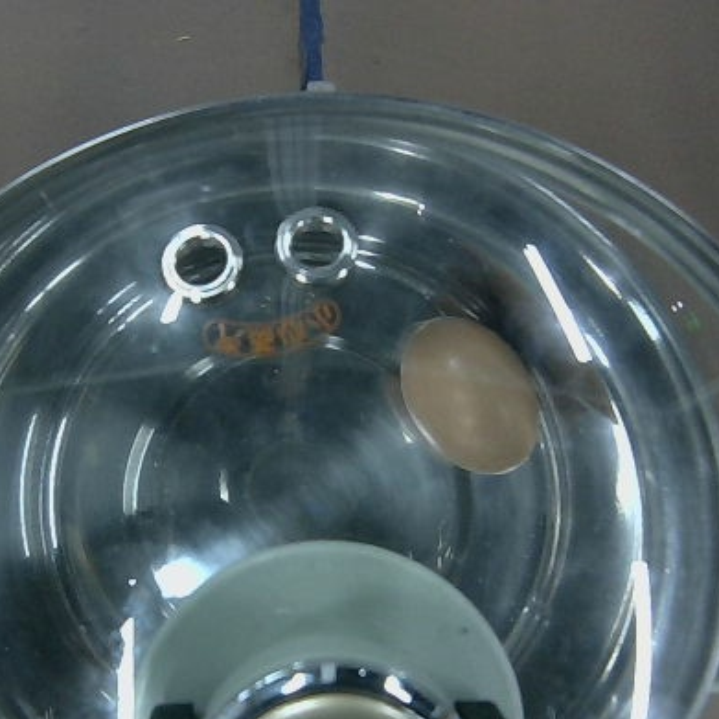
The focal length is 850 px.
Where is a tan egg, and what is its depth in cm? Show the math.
Pixel: (469, 396)
Edges: (411, 337), (528, 454)
Apparent size = sqrt((528 - 411)^2 + (454 - 337)^2) = 165 px
Actual size: about 5.2 cm
Depth = focal length * actual size / apparent size = 850 * 5.2 / 165 = 26.8 cm
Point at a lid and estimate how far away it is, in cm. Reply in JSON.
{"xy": [245, 330], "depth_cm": 26.9}
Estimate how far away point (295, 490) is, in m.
0.290
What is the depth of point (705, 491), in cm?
22.2
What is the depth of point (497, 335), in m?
0.254
